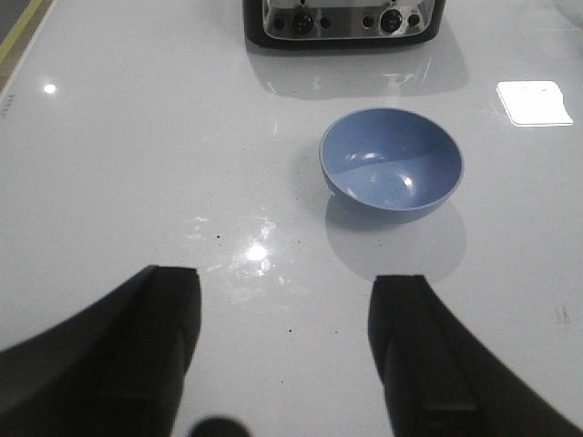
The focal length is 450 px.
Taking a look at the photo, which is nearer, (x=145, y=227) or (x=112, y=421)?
(x=112, y=421)

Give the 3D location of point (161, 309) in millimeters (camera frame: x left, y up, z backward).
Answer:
(28, -24, -97)

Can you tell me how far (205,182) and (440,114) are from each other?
0.294 metres

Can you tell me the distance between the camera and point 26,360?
0.236ft

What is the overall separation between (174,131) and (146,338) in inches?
18.33

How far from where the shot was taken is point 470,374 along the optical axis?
0.079 m

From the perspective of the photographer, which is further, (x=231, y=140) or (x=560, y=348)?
(x=231, y=140)

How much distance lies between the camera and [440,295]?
0.397 meters

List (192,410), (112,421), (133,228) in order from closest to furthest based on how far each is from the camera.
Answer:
(112,421) → (192,410) → (133,228)

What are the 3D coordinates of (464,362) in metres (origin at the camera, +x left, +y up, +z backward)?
(-0.031, -0.030, -0.082)

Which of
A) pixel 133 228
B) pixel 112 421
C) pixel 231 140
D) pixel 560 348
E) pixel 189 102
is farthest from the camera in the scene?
pixel 189 102

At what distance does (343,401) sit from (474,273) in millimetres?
167

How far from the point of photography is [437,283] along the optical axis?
0.403 m

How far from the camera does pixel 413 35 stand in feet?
1.975

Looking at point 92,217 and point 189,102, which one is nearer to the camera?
point 92,217

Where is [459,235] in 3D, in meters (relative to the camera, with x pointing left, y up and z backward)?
(-0.163, -0.036, -0.436)

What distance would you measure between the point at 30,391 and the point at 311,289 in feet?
1.131

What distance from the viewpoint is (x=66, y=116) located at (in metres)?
0.545

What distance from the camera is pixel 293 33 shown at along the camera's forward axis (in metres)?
0.590

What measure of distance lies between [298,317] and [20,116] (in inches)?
16.65

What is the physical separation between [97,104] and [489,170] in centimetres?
46.9

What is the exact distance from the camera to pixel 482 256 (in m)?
0.421

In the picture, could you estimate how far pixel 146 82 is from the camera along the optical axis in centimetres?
58.6
